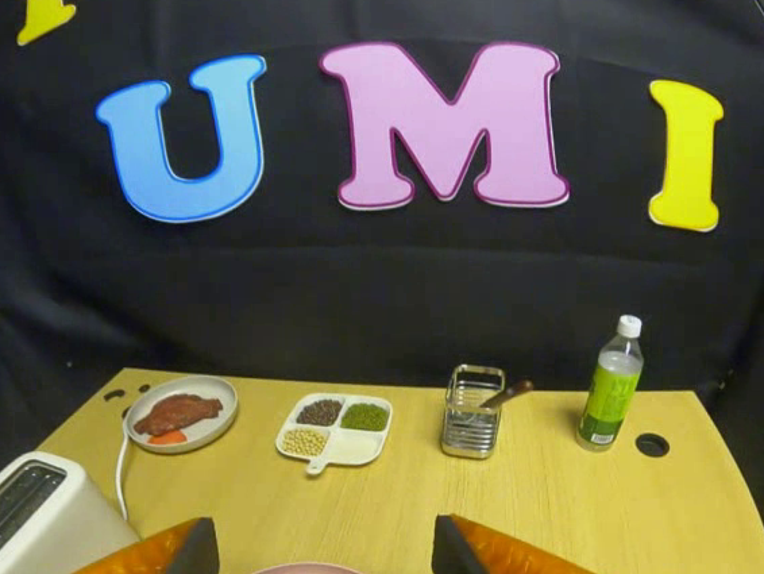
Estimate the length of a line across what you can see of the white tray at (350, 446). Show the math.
Actual size ≈ 16.4 cm
Opposite edges: (276, 434), (386, 434)
Size in the image = 386 - 276 = 110 px
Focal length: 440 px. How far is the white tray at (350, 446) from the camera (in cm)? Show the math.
Distance from the camera = focal length * actual size / size in the image = 440 * 16.4 / 110 = 65.6 cm
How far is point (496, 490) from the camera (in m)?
0.50
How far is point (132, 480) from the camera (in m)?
0.59
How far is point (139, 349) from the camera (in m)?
0.92
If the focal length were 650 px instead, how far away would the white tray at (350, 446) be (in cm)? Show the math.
Distance from the camera = focal length * actual size / size in the image = 650 * 16.4 / 110 = 96.9 cm
